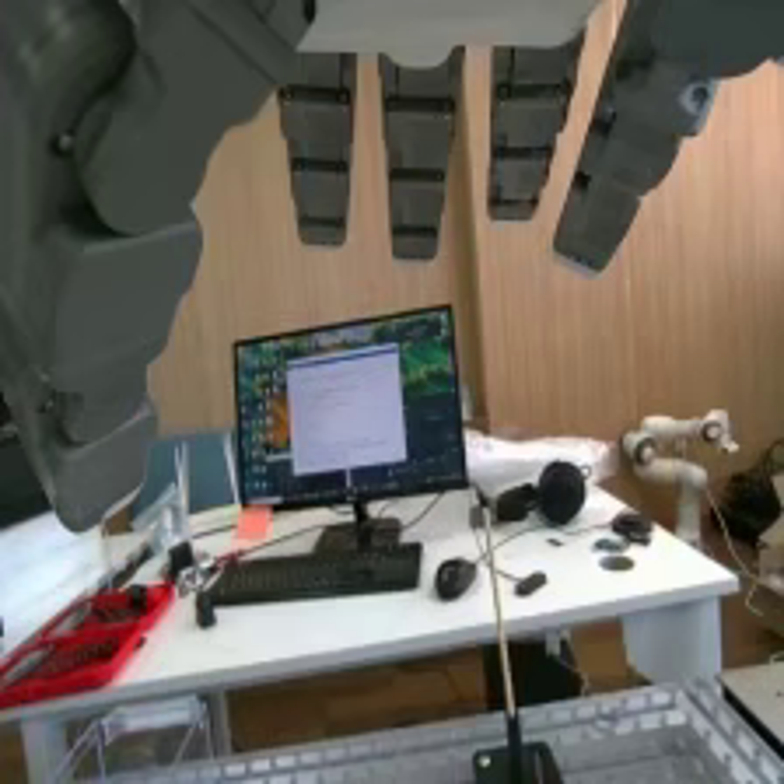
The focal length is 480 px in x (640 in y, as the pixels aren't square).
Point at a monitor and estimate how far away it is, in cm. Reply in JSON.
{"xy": [358, 411], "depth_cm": 110.7}
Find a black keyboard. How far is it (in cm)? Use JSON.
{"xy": [320, 575], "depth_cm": 94.7}
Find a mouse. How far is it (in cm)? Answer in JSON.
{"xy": [456, 575], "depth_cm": 83.7}
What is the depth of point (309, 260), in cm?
271.3
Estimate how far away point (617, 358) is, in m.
2.564
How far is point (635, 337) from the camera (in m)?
2.614
